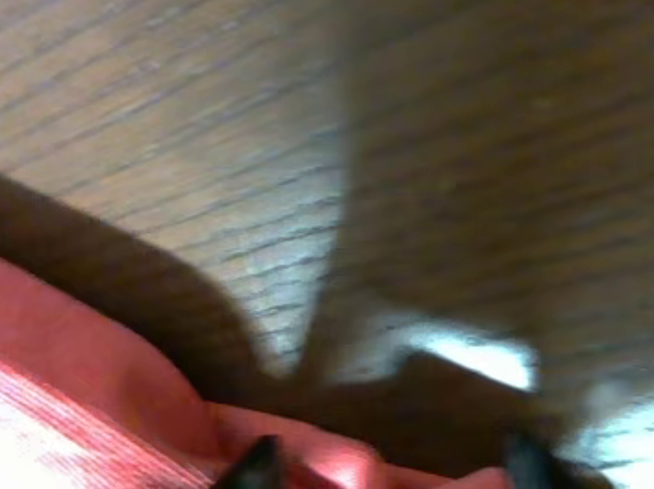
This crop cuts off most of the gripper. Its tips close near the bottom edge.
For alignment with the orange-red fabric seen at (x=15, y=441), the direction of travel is left.
